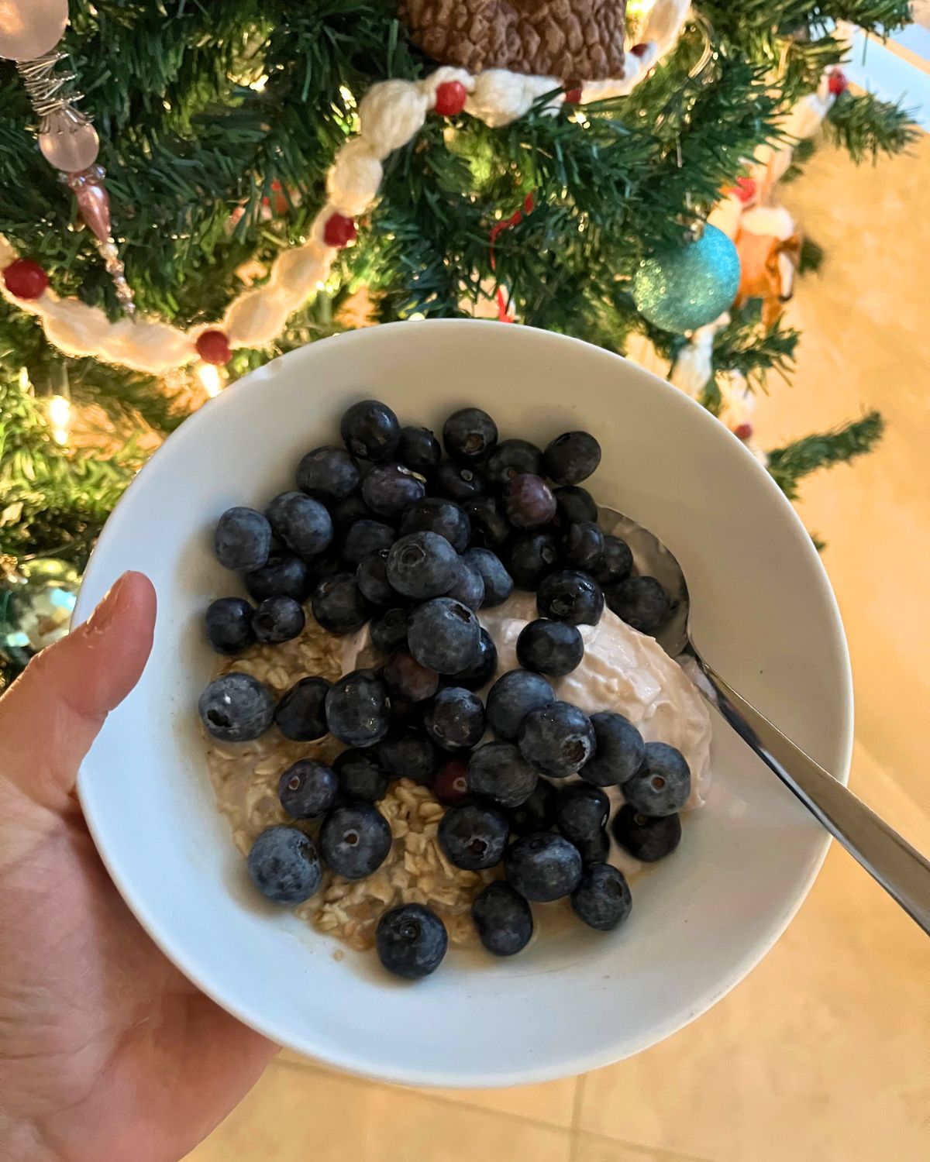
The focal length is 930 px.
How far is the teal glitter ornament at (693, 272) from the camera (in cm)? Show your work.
Opposite edges: (640, 315), (738, 254)
Physical span ≈ 3.3 cm
Span in pixels = sqrt((738 - 640)^2 + (315 - 254)^2) = 115 px
Depth = focal length * physical span / span in pixels = 930 * 3.3 / 115 = 26.7 cm
